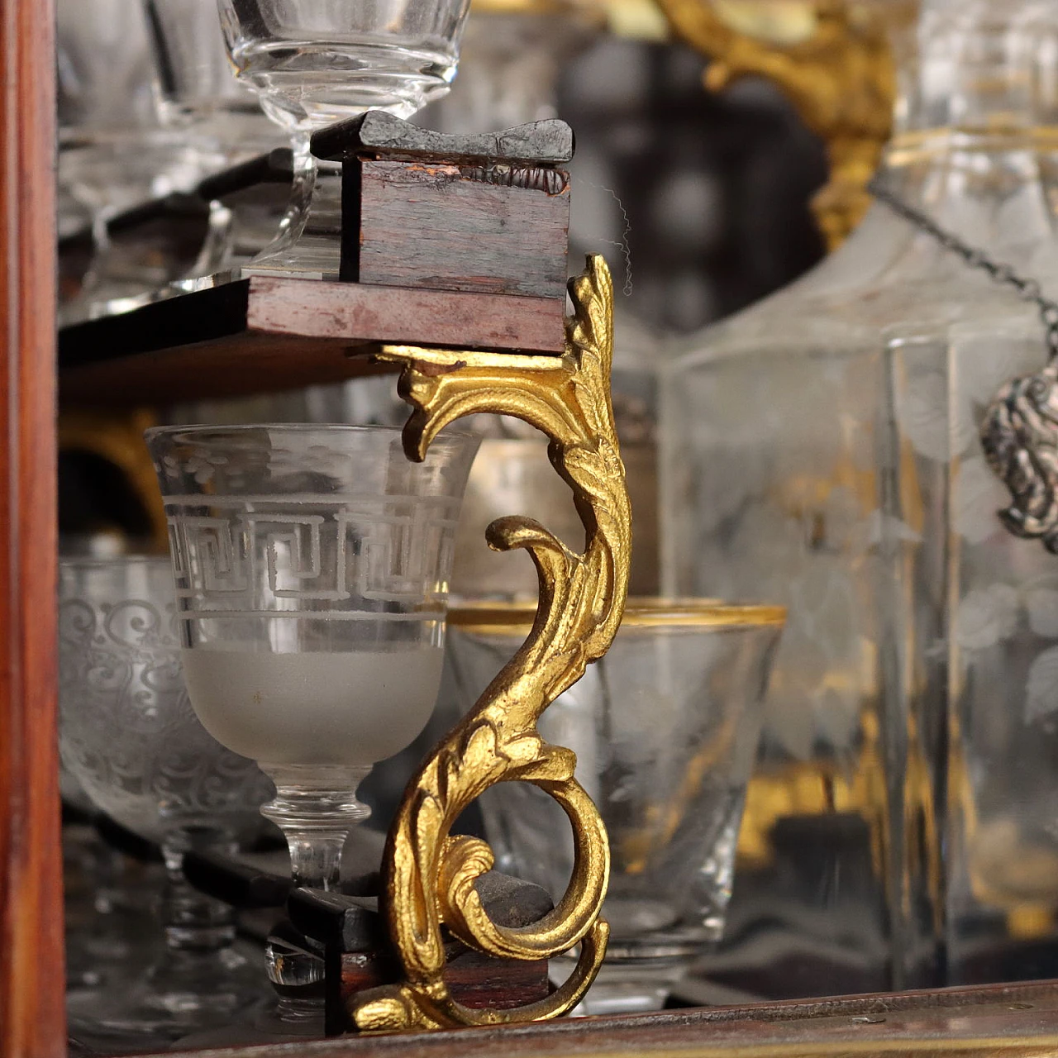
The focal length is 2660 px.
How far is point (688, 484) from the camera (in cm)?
70.5
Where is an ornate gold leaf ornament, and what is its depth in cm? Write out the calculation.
Pixel: (521, 686)
Opposite edges: (468, 1024), (589, 257)
Apparent span = sqrt((589 - 468)^2 + (1024 - 257)^2) = 776 px
Actual span: about 14.3 cm
Depth = focal length * actual span / apparent span = 2660 * 14.3 / 776 = 49.0 cm
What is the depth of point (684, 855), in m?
0.568
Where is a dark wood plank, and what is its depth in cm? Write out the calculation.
Pixel: (283, 340)
Opposite edges: (59, 361), (563, 310)
Apparent span = sqrt((563 - 59)^2 + (361 - 310)^2) = 507 px
Actual span: about 9.2 cm
Depth = focal length * actual span / apparent span = 2660 * 9.2 / 507 = 48.3 cm
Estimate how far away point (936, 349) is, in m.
0.611
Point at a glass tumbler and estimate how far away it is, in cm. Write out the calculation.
Pixel: (639, 774)
Opposite edges: (636, 599), (642, 1008)
Apparent span = sqrt((642 - 636)^2 + (1008 - 599)^2) = 409 px
Actual span: about 8.7 cm
Depth = focal length * actual span / apparent span = 2660 * 8.7 / 409 = 56.6 cm
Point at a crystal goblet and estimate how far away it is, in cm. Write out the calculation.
Pixel: (152, 781)
Opposite edges: (106, 561), (203, 1022)
Apparent span = sqrt((203 - 106)^2 + (1022 - 561)^2) = 471 px
Actual span: about 10.5 cm
Depth = focal length * actual span / apparent span = 2660 * 10.5 / 471 = 59.3 cm
